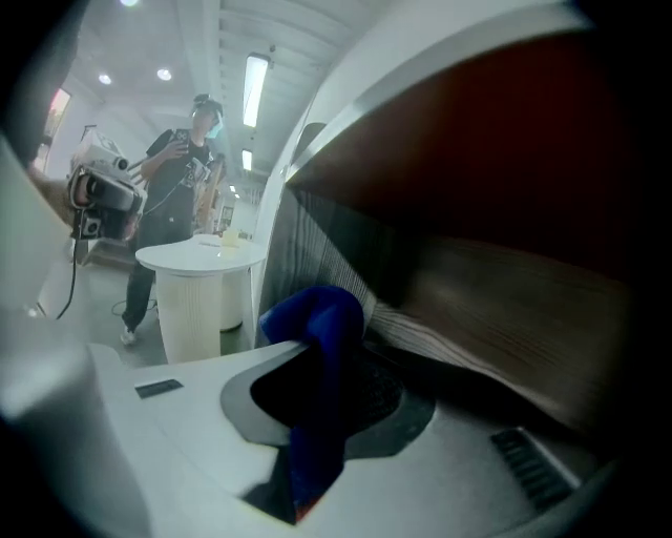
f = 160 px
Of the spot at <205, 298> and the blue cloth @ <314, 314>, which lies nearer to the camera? blue cloth @ <314, 314>
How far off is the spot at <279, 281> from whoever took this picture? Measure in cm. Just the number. 12.9
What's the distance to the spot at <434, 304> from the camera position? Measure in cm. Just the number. 12.6
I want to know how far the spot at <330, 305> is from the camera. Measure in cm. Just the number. 11.2
